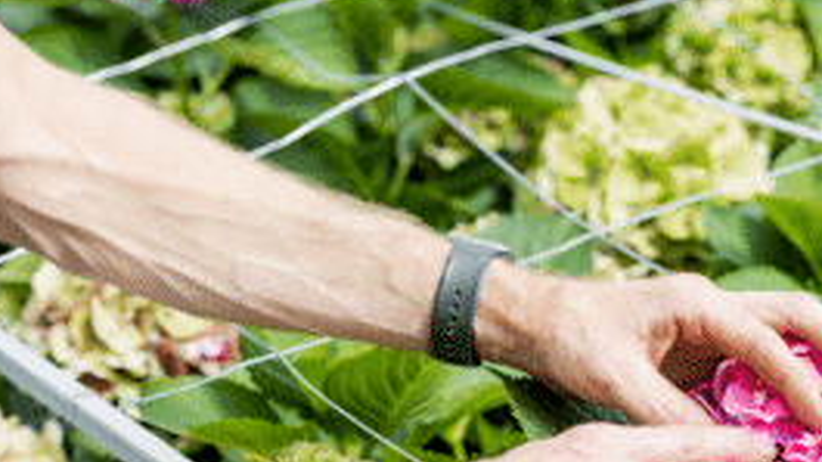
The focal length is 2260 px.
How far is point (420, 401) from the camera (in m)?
1.23
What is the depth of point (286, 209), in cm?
112.7
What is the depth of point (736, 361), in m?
1.04
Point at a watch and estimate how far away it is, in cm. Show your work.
Position in the image: (460, 299)
Edge pixels: (445, 361), (479, 240)
Span in pixels = sqrt((479 - 445)**2 + (361 - 240)**2) = 126 px
Actual span ~ 6.1 cm
Depth = focal length * actual span / span in pixels = 2260 * 6.1 / 126 = 109.4 cm
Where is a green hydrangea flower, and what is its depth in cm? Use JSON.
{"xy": [110, 333], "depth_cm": 135.9}
